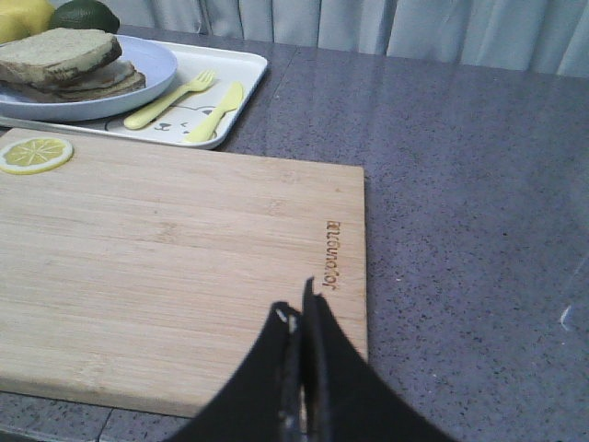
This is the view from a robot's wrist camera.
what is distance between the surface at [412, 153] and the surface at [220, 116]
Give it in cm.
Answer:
20.7cm
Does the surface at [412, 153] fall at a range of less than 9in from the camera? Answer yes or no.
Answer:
No
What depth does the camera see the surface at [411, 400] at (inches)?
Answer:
9.8in
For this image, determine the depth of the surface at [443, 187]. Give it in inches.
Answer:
16.5in
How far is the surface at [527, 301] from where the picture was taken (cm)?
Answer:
31.3cm
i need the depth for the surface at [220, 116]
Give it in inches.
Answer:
19.3in
